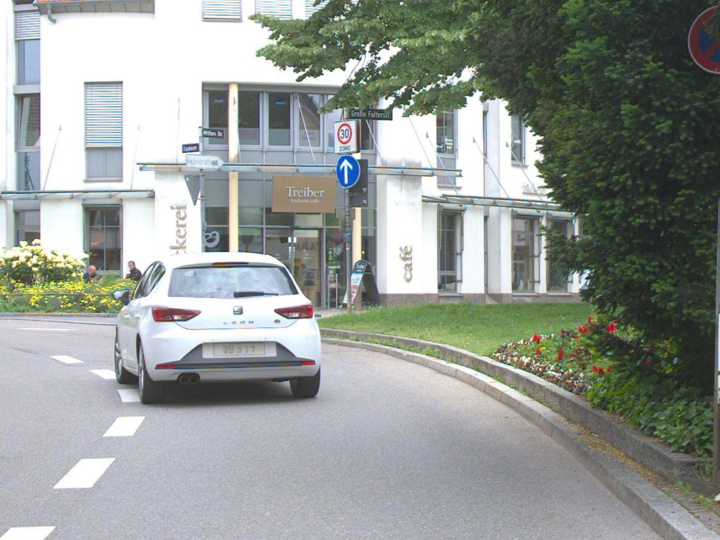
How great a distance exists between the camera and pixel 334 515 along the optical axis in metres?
9.91

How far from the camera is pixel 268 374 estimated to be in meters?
16.1

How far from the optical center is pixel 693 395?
38.1 ft

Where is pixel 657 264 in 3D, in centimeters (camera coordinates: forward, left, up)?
(1061, -181, 3)

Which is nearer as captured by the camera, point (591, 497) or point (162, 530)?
point (162, 530)

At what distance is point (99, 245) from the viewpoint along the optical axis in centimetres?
4839

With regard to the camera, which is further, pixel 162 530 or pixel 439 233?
pixel 439 233

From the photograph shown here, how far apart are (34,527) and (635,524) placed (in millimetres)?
3279

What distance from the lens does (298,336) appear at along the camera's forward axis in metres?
16.1

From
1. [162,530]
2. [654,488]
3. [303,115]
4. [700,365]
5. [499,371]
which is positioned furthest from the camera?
[303,115]

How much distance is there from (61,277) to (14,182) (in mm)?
8892

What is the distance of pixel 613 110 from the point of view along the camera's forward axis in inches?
418

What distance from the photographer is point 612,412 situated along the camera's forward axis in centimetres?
1295

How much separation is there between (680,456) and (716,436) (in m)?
0.42

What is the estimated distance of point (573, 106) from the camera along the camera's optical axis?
11.4m

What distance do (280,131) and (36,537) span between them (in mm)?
39918

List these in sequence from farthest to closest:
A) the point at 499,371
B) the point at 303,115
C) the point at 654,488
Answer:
1. the point at 303,115
2. the point at 499,371
3. the point at 654,488

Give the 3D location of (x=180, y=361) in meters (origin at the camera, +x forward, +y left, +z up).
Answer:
(16.04, 1.65, -0.83)

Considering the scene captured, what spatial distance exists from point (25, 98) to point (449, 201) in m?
12.5

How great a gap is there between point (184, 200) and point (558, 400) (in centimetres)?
3362

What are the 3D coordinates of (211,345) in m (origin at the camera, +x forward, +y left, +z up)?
(15.99, 1.36, -0.68)

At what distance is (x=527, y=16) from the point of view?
11.9 meters

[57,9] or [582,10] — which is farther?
[57,9]
